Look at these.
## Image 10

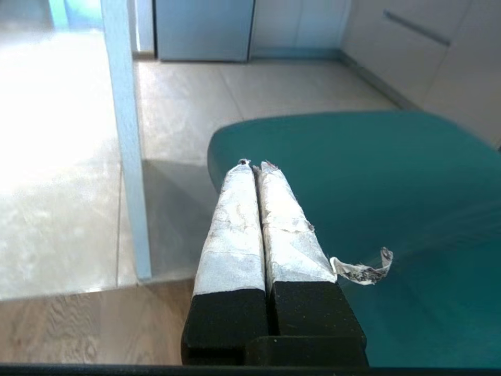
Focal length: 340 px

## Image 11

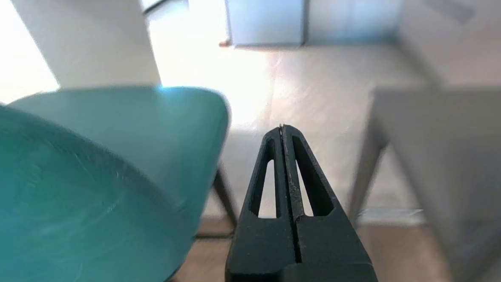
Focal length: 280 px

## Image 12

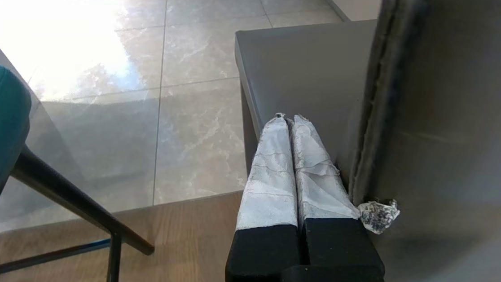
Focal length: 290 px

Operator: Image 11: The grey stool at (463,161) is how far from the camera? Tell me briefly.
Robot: Somewhere near 1.2 ft.
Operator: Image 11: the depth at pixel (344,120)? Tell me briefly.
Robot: 4.8 ft from the camera.
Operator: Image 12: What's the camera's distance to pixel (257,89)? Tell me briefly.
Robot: Its depth is about 1.2 ft.
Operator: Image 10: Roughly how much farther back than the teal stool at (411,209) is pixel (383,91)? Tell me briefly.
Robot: Close to 6.0 ft.
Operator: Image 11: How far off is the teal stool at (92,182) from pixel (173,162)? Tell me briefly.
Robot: Roughly 0.6 ft in a straight line.
